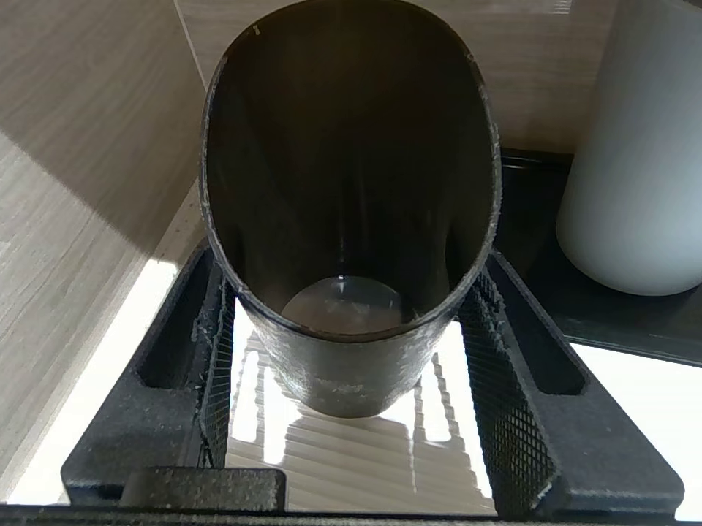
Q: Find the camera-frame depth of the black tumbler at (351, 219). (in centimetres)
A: 12.6 centimetres
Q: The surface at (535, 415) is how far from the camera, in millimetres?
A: 66 millimetres
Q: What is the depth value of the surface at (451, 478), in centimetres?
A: 16.0 centimetres
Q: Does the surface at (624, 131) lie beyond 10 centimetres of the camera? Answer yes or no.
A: yes
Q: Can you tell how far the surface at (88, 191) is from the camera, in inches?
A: 7.9 inches
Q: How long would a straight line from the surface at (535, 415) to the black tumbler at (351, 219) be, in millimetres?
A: 72 millimetres
